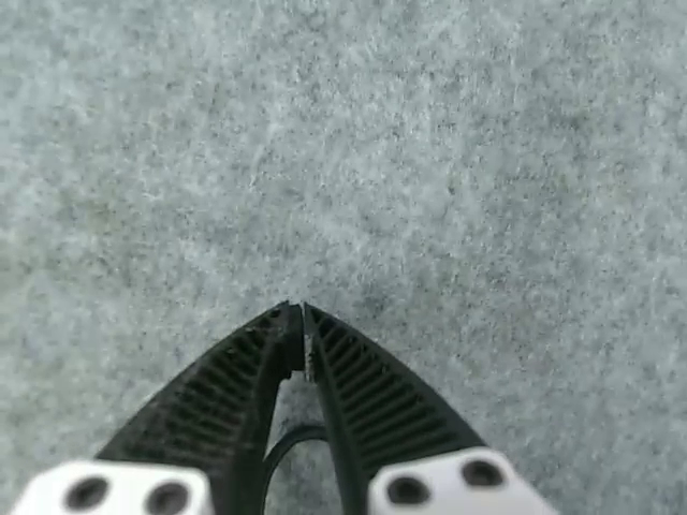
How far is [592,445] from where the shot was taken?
14.6 cm

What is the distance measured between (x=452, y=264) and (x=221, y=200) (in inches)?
2.66

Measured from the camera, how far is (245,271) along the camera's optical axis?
0.132 metres

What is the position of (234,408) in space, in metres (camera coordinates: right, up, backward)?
(-0.019, -0.029, -0.089)

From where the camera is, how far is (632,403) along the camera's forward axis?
148 millimetres

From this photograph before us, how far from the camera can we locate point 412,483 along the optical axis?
0.072 m

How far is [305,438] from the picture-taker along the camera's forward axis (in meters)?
0.134

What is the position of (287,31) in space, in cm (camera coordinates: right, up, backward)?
(-1.4, 6.1, -13.6)

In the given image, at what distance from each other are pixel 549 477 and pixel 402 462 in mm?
91

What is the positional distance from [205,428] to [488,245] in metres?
0.095

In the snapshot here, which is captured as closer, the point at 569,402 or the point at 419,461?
the point at 419,461

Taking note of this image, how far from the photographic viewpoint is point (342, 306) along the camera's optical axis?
13.5 centimetres

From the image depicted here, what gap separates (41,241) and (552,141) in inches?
5.70

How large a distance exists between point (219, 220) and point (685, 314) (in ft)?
0.469

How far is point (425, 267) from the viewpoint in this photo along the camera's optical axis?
0.459ft

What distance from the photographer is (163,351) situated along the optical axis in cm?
12.9

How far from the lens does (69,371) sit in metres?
0.126

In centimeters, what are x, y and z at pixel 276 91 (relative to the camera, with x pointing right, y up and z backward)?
(-1.7, 4.4, -13.5)

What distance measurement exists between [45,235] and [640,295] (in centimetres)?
17.0

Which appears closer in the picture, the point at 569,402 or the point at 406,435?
the point at 406,435

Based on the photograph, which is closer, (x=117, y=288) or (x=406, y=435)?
(x=406, y=435)
